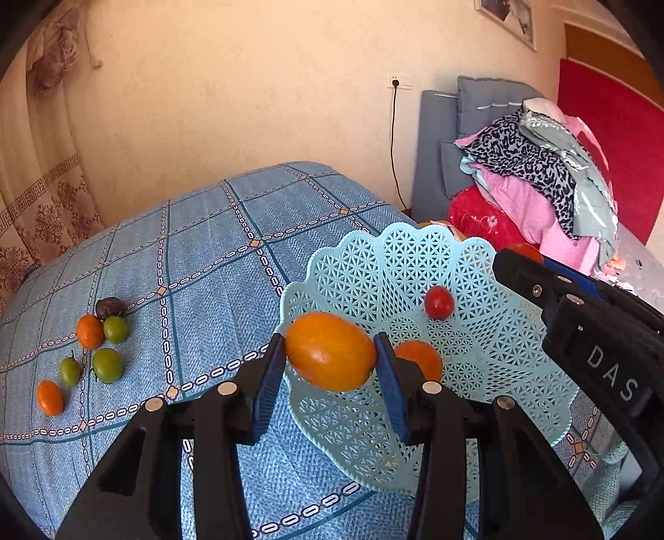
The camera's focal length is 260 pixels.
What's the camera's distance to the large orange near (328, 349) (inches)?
I'd say 4.1 in.

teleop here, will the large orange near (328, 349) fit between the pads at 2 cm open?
no

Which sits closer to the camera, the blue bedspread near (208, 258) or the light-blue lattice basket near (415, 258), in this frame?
The light-blue lattice basket, I think.

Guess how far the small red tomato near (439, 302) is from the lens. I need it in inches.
I'd say 7.8 in.

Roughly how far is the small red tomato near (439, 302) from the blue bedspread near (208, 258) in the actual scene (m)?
I get 0.258 m.

